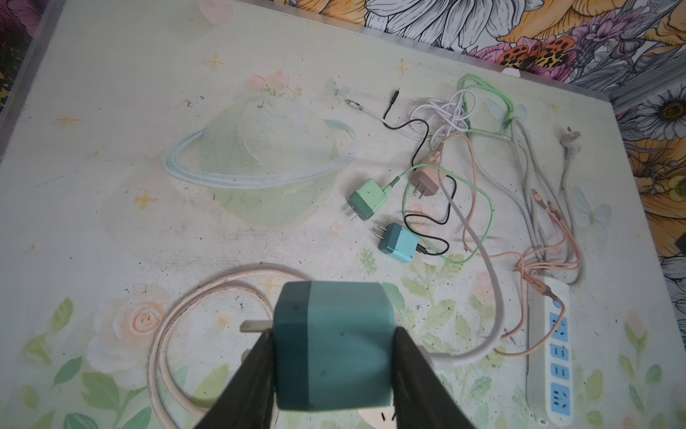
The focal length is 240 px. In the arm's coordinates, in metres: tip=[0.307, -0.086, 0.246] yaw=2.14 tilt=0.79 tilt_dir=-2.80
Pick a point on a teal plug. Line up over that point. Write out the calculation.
Teal plug: pixel (331, 349)
Where the gripper would land: (332, 346)
Gap right in the image ≈ -0.003 m
Gap up in the image ≈ 0.002 m
Image right, in the arm's axes = (cos(yaw), sin(yaw)) = (cos(2.14), sin(2.14)) = (-0.539, 0.842)
Image up, in the arm's axes = (-sin(yaw), cos(yaw)) = (-0.842, -0.539)
Move = gap right × image right + gap up × image up = -0.003 × (-0.539, 0.842) + 0.002 × (-0.842, -0.539) = (0.000, -0.004) m
Goal = tip + move = (0.307, -0.086) + (0.000, -0.004) = (0.307, -0.090) m
Length of the move = √(0.000² + (-0.004)²) = 0.004 m
Already lined up (within 0.02 m)? 0.004 < 0.02, so yes
